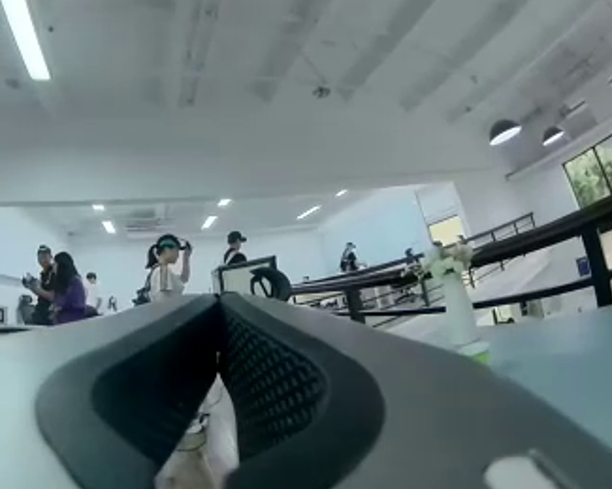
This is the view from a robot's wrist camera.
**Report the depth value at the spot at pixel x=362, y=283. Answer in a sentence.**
The spot at pixel x=362, y=283 sits about 6 ft away.

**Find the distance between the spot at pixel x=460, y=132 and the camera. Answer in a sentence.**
The camera is 19 ft from the spot at pixel x=460, y=132.

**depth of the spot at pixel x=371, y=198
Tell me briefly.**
Depth: 20 ft.

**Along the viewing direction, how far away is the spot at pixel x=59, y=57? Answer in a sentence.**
It's 6 ft away.

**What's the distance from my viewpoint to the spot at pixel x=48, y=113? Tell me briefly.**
About 7 ft from the camera.

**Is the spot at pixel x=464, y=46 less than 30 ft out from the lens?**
yes

